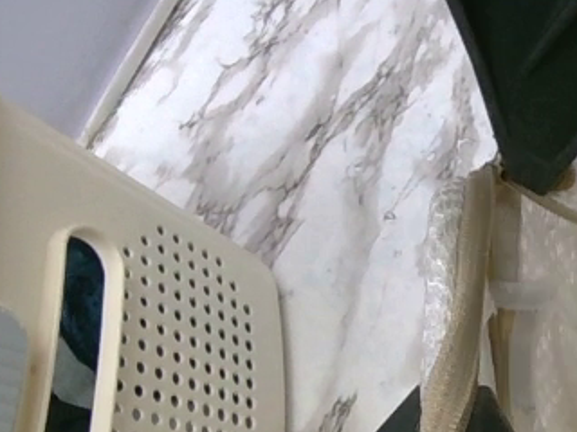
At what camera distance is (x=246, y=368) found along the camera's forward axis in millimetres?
408

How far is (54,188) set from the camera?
34.8cm

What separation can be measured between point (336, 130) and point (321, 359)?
14.7 centimetres

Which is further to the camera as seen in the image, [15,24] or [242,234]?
[15,24]

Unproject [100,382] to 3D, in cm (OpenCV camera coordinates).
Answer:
(-7.1, 6.6, 32.6)

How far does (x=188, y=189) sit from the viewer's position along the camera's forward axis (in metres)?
0.563

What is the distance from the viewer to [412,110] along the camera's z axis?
0.469 meters

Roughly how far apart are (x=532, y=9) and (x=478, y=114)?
0.271 meters

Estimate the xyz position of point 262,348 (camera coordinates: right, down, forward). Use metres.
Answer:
(-0.013, 0.071, 0.426)

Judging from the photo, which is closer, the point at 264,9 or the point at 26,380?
the point at 26,380

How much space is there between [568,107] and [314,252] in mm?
297

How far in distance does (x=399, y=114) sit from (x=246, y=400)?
0.190 m

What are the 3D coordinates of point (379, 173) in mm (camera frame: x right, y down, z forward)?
(54, -25, 464)

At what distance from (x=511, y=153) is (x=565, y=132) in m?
0.016

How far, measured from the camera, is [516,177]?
0.201m

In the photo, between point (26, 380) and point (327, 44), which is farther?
point (327, 44)

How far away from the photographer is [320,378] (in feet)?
1.412

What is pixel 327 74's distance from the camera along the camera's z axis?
526 mm

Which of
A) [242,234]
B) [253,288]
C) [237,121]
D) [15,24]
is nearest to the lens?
[253,288]

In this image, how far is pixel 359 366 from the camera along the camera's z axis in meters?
0.417

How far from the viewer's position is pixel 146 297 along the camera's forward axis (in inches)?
14.49

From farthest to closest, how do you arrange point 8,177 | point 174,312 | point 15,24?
point 15,24
point 174,312
point 8,177

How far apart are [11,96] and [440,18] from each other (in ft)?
1.088
